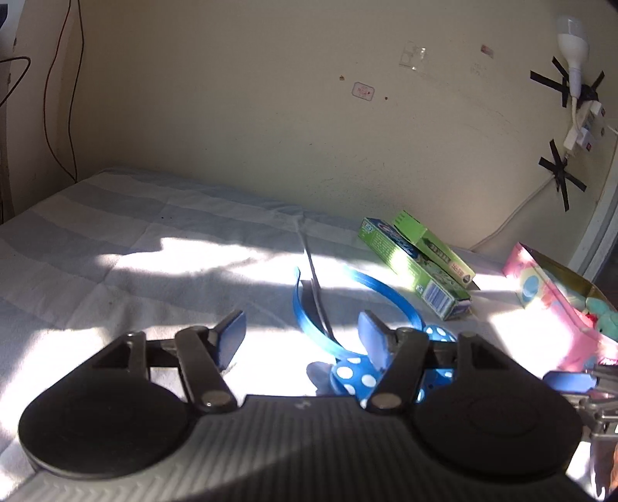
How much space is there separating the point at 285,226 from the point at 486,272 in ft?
1.27

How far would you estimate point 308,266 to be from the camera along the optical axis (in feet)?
1.05

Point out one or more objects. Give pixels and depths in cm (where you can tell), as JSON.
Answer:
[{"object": "cream wall", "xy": [251, 116], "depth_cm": 42.2}, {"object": "pink gift bag", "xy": [556, 305]}, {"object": "small teal plush toy", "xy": [606, 315]}]

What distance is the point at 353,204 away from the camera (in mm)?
501

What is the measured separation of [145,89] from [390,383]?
0.52 m

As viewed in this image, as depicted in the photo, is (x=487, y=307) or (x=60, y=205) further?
(x=487, y=307)

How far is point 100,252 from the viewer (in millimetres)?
240

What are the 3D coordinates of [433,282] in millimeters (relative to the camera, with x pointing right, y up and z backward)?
(153, -39, -306)

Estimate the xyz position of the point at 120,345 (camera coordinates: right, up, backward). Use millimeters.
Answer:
(-61, -33, -80)

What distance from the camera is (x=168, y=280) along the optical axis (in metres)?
0.24

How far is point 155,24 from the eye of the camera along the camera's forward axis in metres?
0.32

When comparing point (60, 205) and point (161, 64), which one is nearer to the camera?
point (60, 205)

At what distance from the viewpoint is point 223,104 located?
0.41 metres

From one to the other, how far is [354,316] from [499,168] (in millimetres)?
452

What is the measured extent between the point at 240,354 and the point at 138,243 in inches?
6.75

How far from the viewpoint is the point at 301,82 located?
39.5cm

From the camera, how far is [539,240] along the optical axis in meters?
0.54

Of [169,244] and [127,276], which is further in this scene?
[169,244]
